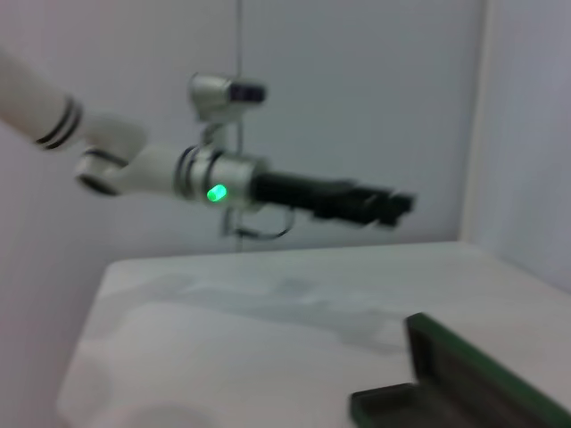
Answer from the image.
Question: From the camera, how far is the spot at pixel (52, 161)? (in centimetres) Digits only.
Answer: 72.7

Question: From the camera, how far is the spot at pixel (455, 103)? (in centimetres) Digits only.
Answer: 86.1

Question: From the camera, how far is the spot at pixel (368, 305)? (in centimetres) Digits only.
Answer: 65.9

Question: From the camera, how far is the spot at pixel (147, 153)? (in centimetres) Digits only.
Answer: 54.0

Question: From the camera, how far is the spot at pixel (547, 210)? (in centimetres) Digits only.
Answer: 72.7

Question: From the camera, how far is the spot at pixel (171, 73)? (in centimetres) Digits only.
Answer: 73.0

